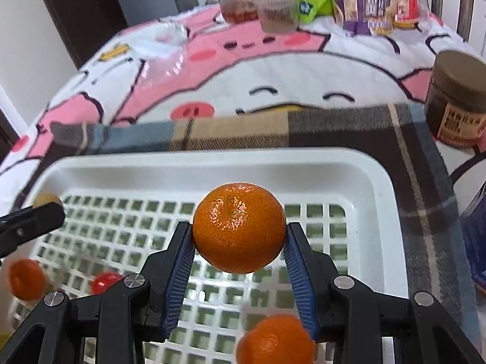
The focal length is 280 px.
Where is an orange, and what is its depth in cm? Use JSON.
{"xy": [239, 222], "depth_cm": 10.5}
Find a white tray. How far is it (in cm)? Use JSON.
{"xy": [124, 203], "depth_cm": 22.2}
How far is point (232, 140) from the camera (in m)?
0.261
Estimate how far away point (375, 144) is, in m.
0.219
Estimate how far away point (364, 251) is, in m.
0.150
